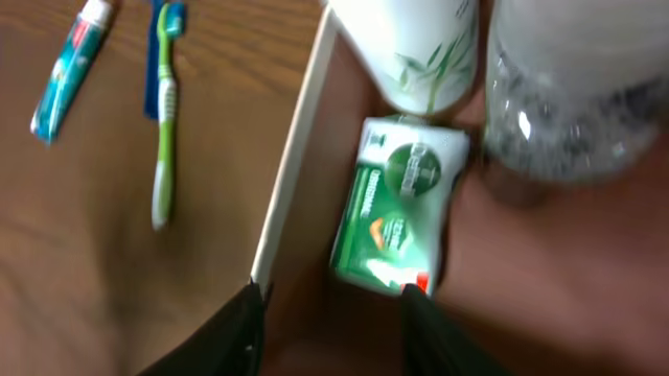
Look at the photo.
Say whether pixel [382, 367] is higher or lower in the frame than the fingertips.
lower
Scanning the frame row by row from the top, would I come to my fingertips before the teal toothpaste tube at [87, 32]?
no
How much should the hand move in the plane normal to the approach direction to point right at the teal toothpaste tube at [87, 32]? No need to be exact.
left 22 centimetres, up 7 centimetres
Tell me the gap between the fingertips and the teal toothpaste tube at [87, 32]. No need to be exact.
35 centimetres
